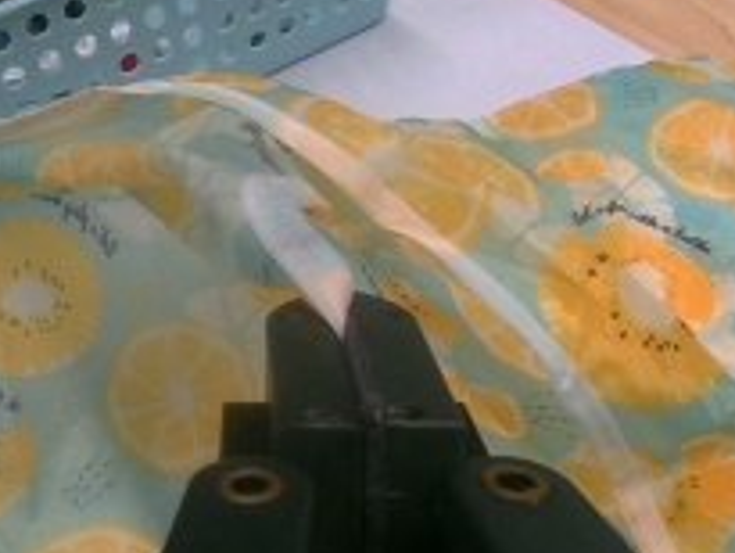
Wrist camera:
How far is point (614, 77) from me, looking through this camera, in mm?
343 millimetres
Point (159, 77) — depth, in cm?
31.9 centimetres
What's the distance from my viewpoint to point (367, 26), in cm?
38.8 centimetres
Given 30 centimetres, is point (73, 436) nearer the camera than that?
yes
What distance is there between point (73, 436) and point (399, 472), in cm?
15.8 centimetres
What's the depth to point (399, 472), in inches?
3.1 inches
